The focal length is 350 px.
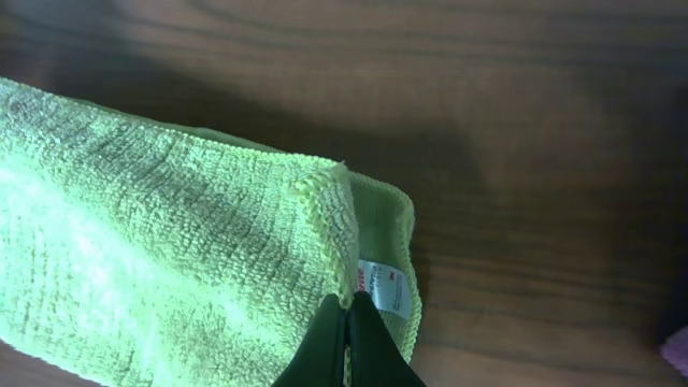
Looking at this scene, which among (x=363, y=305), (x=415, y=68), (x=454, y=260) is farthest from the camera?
(x=415, y=68)

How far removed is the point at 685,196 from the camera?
5.91 inches

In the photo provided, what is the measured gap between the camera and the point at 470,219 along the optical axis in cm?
16.7

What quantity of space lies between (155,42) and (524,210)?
0.839ft

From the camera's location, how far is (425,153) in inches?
7.10

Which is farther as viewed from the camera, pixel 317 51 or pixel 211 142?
pixel 317 51

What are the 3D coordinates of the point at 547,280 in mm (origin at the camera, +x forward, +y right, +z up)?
(153, 92, -39)

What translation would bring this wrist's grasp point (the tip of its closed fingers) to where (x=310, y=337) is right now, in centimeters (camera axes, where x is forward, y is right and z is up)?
(-2.6, -0.6, 0.6)

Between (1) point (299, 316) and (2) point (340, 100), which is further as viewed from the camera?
(2) point (340, 100)

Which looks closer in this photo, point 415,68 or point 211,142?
point 211,142

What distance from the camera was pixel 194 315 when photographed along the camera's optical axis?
0.520ft

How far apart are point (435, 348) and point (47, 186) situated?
0.209m

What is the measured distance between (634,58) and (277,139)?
7.34 inches

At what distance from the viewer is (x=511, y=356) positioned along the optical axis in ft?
0.491

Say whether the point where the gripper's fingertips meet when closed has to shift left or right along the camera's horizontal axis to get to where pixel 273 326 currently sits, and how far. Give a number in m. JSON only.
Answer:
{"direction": "left", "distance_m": 0.027}

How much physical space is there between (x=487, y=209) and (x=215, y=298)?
0.132 metres

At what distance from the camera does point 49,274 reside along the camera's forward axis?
18.2 cm

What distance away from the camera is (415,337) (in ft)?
0.496

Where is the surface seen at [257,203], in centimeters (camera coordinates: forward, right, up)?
(16.0, -3.8, -0.5)

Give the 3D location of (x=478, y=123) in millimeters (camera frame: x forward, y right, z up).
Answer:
(178, 71, 35)

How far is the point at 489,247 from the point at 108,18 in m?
0.305

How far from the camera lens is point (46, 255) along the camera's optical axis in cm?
18.3

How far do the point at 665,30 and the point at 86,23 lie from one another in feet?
1.205

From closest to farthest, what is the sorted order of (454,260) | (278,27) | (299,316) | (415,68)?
1. (299,316)
2. (454,260)
3. (415,68)
4. (278,27)

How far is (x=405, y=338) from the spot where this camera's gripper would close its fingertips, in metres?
0.064

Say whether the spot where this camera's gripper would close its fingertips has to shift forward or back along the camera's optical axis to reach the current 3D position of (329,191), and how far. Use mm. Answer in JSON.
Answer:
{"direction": "forward", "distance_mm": 35}

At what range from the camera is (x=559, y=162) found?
16.5cm
